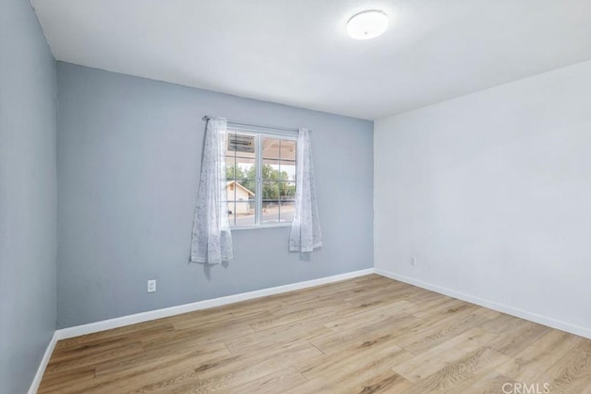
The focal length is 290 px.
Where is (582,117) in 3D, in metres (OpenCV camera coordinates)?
(2.55, -0.71, 2.60)

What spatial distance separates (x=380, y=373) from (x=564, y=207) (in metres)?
2.30

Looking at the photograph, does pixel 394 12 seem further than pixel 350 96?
No

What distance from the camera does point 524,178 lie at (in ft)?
9.69

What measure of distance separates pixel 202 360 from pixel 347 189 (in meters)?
2.93

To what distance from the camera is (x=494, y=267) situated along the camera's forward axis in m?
3.22

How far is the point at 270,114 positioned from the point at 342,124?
1198 millimetres

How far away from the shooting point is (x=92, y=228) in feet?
8.82

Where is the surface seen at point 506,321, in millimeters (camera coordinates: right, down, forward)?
(2105, 1234, 2909)

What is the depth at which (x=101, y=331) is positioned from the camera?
2.70 m

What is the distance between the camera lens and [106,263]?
2.75 meters

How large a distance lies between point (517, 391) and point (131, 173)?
3.51 metres

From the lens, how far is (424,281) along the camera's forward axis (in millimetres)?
3944

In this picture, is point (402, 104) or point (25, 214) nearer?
point (25, 214)

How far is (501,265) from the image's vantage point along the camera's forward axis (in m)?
3.16

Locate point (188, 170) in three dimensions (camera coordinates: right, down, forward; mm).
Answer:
(-1152, -283, 3164)

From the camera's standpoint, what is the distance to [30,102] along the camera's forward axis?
1.83 metres

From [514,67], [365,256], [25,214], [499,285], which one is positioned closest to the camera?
[25,214]

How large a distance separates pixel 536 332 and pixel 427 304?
97cm

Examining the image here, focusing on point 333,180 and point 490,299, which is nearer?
point 490,299

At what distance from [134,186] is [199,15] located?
1725mm

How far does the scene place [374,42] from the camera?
2251 millimetres

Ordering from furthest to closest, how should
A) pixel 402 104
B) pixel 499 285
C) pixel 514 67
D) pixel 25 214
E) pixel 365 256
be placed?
pixel 365 256 → pixel 402 104 → pixel 499 285 → pixel 514 67 → pixel 25 214
